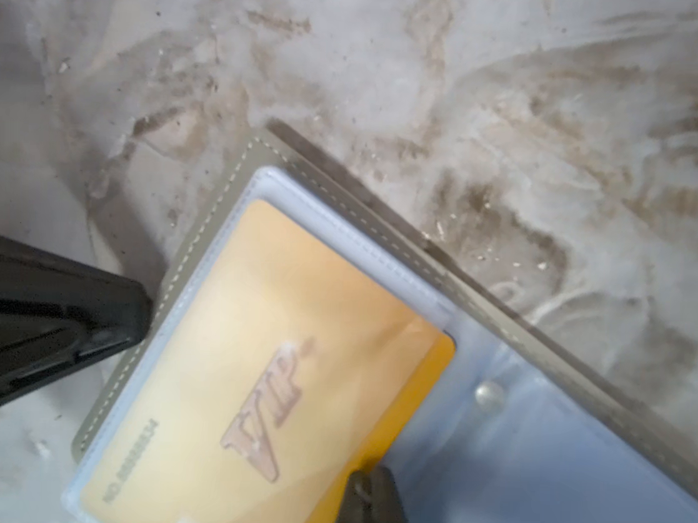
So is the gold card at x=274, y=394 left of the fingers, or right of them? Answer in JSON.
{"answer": "left"}
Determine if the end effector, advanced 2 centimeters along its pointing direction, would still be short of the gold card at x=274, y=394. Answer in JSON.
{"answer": false}
